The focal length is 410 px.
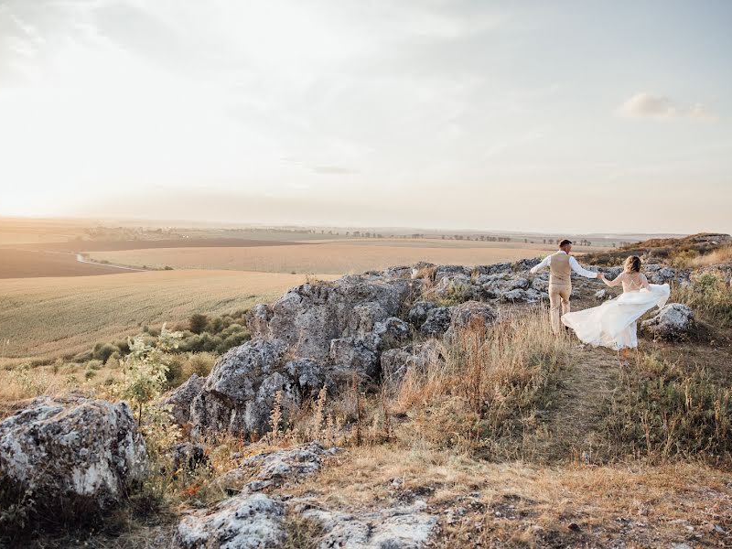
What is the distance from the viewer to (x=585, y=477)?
491 cm

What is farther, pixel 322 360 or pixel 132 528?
pixel 322 360

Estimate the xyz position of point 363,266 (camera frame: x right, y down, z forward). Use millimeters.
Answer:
(-513, -1377, 77204)

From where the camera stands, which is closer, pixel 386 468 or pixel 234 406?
pixel 386 468

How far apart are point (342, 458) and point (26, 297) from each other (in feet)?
172

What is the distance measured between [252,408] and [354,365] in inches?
116

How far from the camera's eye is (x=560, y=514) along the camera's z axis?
3.86 m

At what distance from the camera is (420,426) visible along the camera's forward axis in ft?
22.0

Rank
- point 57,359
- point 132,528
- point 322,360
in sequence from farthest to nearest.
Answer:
point 57,359 → point 322,360 → point 132,528

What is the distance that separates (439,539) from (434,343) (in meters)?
6.91

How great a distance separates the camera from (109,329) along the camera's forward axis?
33635mm

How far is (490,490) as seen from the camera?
169 inches

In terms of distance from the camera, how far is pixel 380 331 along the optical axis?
11.7 m

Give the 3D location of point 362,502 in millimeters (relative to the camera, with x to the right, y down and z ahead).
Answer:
(-37, 2310, 4162)

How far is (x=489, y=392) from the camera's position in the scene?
732cm

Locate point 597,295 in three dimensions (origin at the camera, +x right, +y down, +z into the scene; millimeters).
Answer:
(7657, 695, 13858)

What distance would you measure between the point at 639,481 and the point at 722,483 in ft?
2.98

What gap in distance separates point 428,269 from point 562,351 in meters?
9.77

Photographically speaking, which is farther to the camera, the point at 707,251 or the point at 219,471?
the point at 707,251

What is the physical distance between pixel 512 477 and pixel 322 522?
7.95 ft

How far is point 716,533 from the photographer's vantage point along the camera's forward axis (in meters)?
3.57

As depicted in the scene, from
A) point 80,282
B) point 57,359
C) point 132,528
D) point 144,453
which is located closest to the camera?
point 132,528

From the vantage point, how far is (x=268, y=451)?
600 cm
